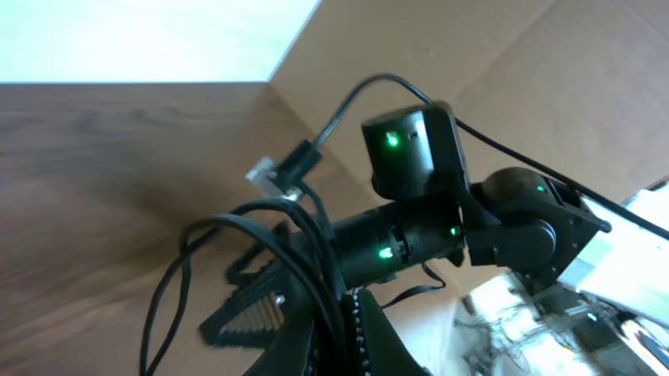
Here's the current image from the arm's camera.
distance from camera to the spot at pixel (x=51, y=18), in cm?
The spot at pixel (x=51, y=18) sits about 43.9cm away.

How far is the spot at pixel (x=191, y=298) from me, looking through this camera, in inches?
Depth: 17.1in.

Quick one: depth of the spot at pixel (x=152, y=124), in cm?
Maybe 58.3cm.

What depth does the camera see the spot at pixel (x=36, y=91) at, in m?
Its depth is about 0.477m.

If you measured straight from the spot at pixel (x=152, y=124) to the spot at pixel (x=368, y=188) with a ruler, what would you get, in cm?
roughly 55.8cm

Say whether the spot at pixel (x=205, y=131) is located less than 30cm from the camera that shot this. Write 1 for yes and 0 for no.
0

